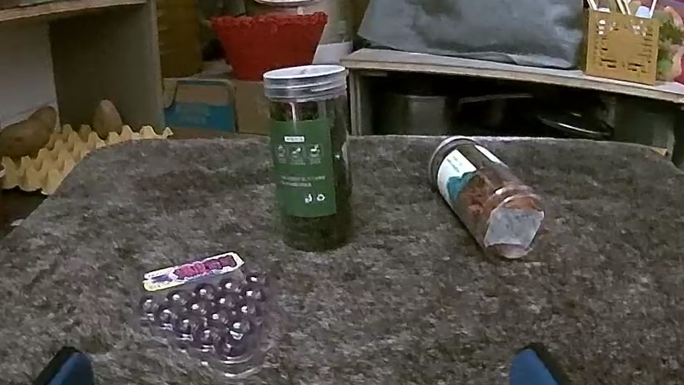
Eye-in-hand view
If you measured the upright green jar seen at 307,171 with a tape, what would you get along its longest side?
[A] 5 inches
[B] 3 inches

[A]

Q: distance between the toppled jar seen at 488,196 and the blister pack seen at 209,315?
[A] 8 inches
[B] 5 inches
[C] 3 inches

[A]

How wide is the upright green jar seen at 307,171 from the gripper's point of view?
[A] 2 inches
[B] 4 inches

[A]

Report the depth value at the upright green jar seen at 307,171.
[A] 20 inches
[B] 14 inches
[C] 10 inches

[B]

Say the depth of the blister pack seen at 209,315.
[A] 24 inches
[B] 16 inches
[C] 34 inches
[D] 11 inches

[D]

